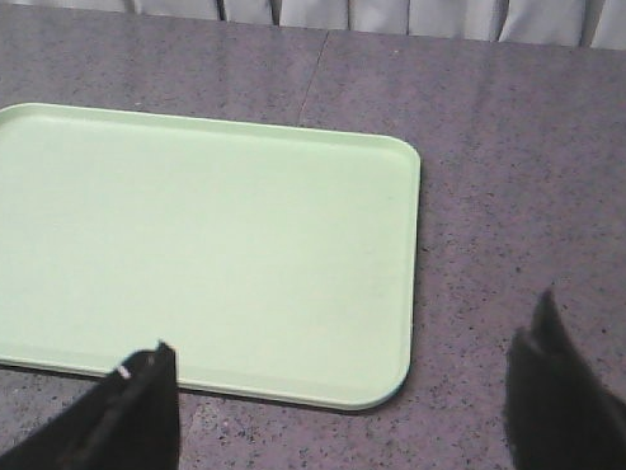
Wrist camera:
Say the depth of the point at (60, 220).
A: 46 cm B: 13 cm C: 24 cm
A: 46 cm
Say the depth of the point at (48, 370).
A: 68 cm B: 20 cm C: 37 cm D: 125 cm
C: 37 cm
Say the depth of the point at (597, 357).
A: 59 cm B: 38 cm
B: 38 cm
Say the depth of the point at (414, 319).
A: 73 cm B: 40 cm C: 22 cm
B: 40 cm
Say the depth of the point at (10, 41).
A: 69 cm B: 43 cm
A: 69 cm
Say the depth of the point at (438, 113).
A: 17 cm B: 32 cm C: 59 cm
C: 59 cm
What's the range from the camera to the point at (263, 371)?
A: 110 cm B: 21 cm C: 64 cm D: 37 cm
D: 37 cm
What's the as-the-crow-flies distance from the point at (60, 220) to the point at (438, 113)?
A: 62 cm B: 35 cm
B: 35 cm
